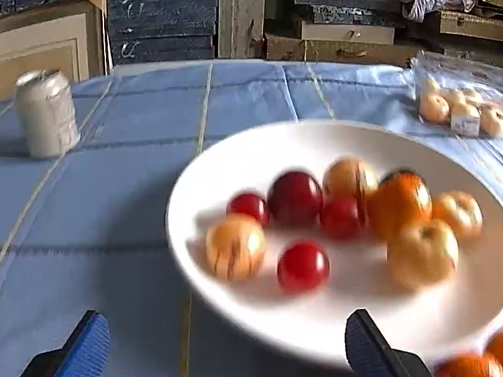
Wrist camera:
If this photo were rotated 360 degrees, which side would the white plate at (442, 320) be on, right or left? right
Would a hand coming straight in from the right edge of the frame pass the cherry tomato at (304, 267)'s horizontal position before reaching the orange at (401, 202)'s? no
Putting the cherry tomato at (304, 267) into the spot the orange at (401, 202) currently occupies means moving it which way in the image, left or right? right
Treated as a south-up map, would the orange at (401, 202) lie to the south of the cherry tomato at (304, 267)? yes
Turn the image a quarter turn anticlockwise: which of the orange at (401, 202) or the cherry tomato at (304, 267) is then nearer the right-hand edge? the cherry tomato
